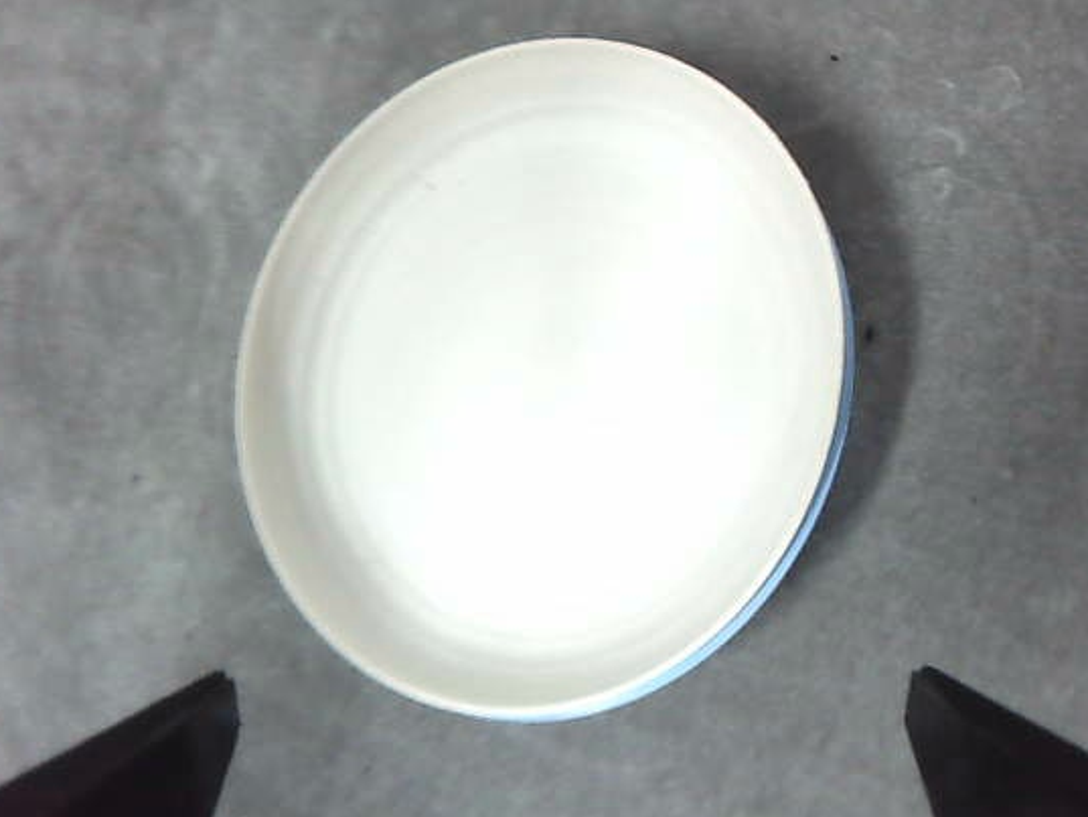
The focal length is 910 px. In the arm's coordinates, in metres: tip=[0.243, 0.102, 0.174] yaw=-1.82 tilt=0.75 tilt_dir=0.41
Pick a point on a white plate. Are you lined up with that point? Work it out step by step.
White plate: pixel (544, 386)
Where the gripper would land if it went straight down: (843, 687)
Offset right in the image ≈ -0.089 m
Offset up in the image ≈ 0.095 m
Image right, in the arm's axes = (cos(yaw), sin(yaw)) = (cos(-1.82), sin(-1.82)) = (-0.247, -0.969)
Image up, in the arm's axes = (-sin(yaw), cos(yaw)) = (0.969, -0.247)
Move = offset right * image right + offset up * image up = -0.089 * (-0.247, -0.969) + 0.095 * (0.969, -0.247) = (0.114, 0.063) m
New position = tip + move = (0.243, 0.102) + (0.114, 0.063) = (0.357, 0.165) m
Distance to move = sqrt(0.114^2 + 0.063^2) = 0.130 m
Lined up (within 0.02 m)? 0.130 >= 0.02, so no
